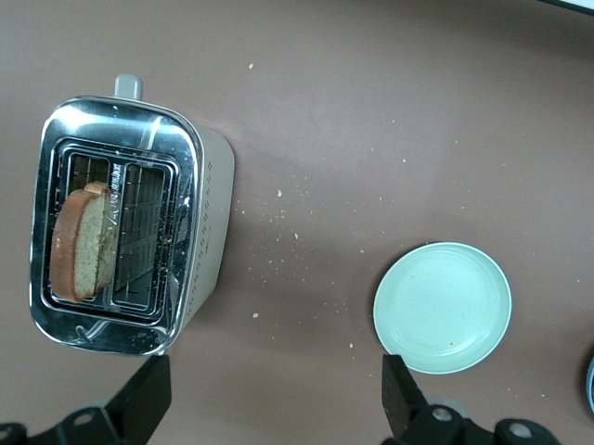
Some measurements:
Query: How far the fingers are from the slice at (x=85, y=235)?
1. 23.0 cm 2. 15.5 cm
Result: 1
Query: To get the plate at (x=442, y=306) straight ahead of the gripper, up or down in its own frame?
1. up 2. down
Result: 2
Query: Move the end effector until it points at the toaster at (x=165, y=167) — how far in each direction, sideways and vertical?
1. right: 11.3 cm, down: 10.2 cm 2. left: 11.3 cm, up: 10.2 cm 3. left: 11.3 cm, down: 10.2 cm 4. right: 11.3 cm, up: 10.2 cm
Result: 2
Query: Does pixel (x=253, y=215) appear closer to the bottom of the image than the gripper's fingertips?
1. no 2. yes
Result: 1
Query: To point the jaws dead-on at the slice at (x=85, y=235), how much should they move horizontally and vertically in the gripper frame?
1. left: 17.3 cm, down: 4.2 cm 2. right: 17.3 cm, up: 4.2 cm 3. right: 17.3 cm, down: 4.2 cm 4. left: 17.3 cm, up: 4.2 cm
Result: 4
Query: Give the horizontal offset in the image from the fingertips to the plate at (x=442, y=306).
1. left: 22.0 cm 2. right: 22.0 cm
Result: 2
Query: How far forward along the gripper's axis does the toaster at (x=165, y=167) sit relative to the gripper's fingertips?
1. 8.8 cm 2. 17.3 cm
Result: 2
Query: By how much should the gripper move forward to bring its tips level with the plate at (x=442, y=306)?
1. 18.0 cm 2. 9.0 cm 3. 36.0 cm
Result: 3
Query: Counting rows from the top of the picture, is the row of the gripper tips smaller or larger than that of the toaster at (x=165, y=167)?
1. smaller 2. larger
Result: 2
